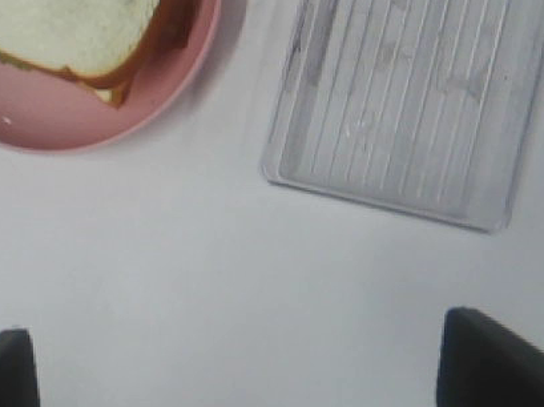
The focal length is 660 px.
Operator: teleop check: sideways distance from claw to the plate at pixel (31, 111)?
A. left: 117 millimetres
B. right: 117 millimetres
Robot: A
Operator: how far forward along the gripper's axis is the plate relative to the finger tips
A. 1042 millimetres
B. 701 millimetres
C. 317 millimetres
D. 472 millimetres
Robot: C
